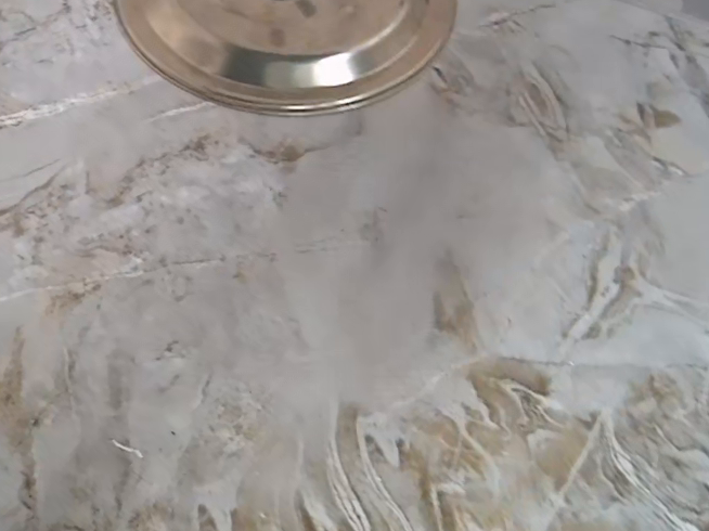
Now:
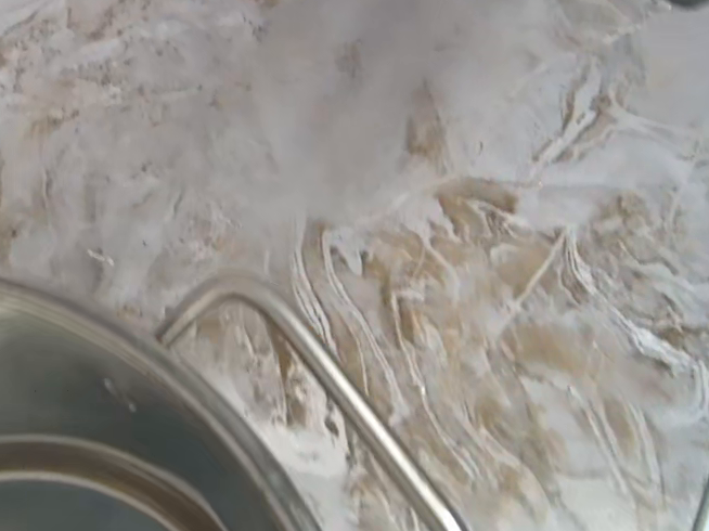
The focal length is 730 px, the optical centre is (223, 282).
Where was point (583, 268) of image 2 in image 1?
[623, 456]
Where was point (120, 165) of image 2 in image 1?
[145, 344]
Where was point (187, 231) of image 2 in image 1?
[216, 418]
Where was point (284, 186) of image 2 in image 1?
[314, 368]
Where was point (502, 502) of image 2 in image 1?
out of view
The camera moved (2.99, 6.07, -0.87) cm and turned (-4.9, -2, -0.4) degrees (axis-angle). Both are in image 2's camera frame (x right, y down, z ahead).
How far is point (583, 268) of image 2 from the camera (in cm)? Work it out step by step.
Same point in image 1: (623, 456)
Lens distortion: small, but non-square pixels can throw off triangulation
Depth ≈ 38.9 cm
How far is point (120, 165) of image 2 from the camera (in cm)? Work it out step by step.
Same point in image 1: (145, 344)
Lens distortion: small, but non-square pixels can throw off triangulation
Depth ≈ 42.1 cm
